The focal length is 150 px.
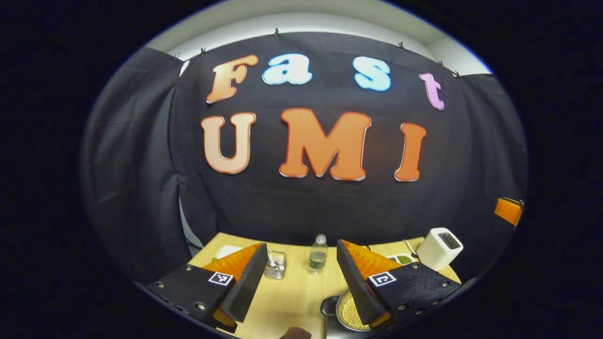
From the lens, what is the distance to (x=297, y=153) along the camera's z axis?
1.858 ft

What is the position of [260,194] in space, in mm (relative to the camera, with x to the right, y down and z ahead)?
(-179, 110, 648)

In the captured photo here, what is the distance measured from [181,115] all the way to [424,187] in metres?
1.31

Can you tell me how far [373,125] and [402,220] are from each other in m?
0.55

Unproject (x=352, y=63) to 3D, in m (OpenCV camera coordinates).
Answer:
(0.198, -0.478, 0.406)

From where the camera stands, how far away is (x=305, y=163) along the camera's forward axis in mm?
577

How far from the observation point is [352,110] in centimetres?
49.4

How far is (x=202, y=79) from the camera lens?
490 millimetres

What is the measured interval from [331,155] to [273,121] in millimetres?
265

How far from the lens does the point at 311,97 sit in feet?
1.62

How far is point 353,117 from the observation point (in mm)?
498

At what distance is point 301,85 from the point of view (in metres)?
0.48

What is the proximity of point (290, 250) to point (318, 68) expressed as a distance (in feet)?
2.76

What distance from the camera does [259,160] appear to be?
600 millimetres

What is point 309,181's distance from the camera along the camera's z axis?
1.964 feet

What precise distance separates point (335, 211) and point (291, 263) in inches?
12.34

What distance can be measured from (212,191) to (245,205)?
21.1 cm

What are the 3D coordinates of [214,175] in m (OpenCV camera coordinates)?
(-0.430, 0.014, 0.659)
